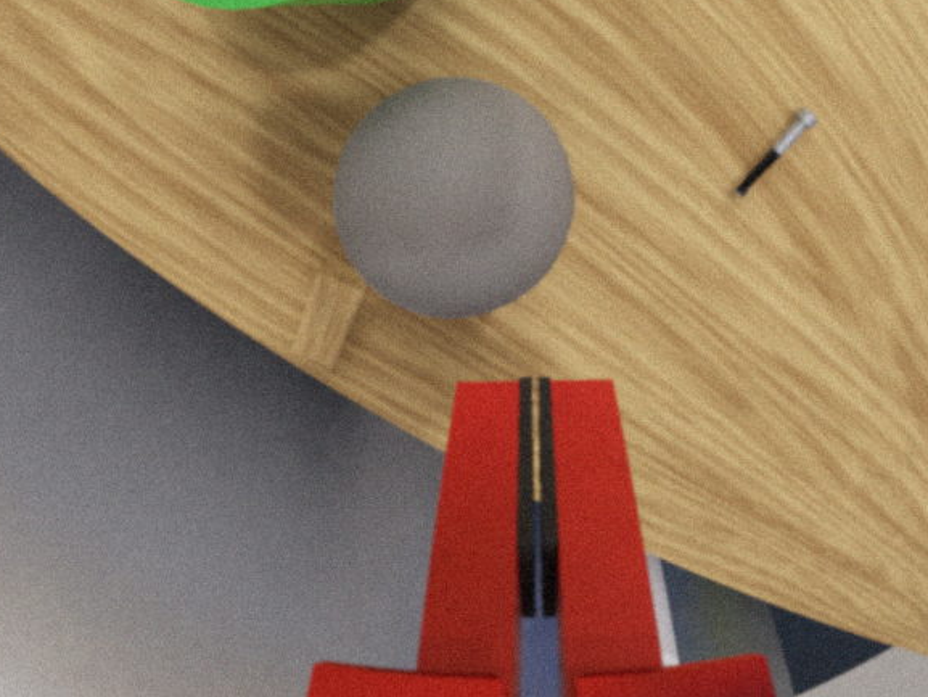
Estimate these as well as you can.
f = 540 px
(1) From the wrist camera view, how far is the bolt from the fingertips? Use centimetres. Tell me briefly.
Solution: 12.9 cm, roughly.
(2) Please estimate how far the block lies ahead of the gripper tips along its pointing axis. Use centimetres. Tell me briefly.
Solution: 8.6 cm.
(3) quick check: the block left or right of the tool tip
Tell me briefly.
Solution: Left, no doubt.
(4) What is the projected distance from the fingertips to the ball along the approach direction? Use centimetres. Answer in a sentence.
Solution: That'd be 3.6 cm.
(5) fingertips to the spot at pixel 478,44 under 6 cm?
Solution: nope
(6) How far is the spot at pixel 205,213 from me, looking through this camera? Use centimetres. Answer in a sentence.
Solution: I'd say 17.7 cm.
